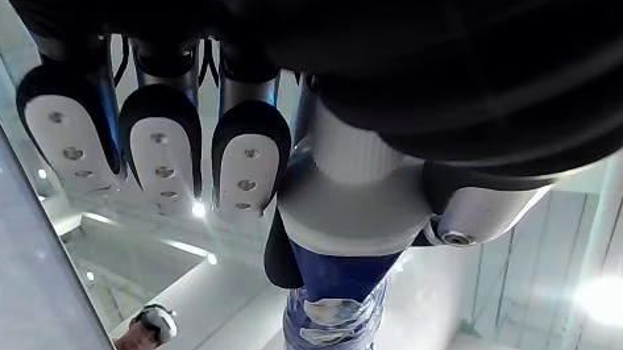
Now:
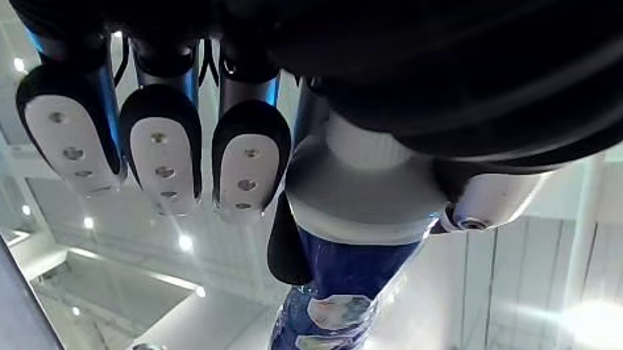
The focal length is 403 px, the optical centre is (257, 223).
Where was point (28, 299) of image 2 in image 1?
[44, 228]
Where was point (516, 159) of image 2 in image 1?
on the gripper
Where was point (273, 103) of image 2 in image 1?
on the gripper
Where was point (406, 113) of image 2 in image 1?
on the gripper
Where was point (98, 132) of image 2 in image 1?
on the gripper
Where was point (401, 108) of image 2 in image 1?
on the gripper
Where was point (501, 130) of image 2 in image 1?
on the gripper
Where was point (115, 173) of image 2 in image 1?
on the gripper
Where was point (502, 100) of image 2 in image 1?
on the gripper
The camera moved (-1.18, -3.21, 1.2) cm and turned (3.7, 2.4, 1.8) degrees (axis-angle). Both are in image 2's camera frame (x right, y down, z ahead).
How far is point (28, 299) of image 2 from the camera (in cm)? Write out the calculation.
Same point in image 1: (44, 228)
Lens distortion: small
Corrected for the turn = (44, 228) rotated by (-3.7, -2.4, -1.8) degrees = (22, 262)
Shift in y = 262 − 299 = -37 px
Pixels from centre = 262 − 223 = 39 px
Depth = (focal length × move down − pixels from centre × move ahead) ÷ shift = (403 × (-3.21) − 39 × 1.2) ÷ (-37) = (-1293.63 − 46.8) ÷ (-37) = -1340.43 ÷ (-37) = 36.2 cm
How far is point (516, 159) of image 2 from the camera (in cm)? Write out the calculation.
Same point in image 1: it moves with the camera, so can't triangulate
Estimated depth ≈ 6.2 cm
